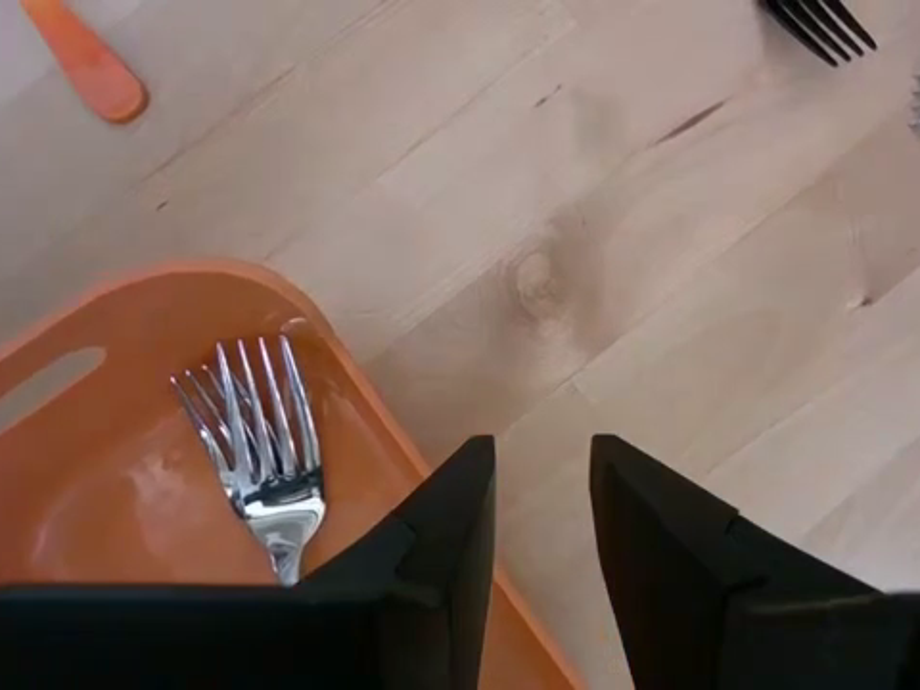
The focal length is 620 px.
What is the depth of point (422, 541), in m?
0.066
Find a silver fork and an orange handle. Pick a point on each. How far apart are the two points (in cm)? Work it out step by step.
Silver fork: at (261, 451), depth ≈ 19.7 cm
Orange handle: at (108, 87), depth ≈ 20.6 cm
Offset in the image plane ≈ 13.3 cm
Depth offset = 20.6 - 19.7 = 0.9 cm
Distance = √(offset in the image plane² + depth offset²) = √(13.3² + 0.9²) = 13.3 cm
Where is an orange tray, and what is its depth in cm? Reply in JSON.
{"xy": [79, 499], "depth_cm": 19.9}
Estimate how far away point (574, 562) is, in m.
0.214
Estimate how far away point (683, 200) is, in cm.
21.8
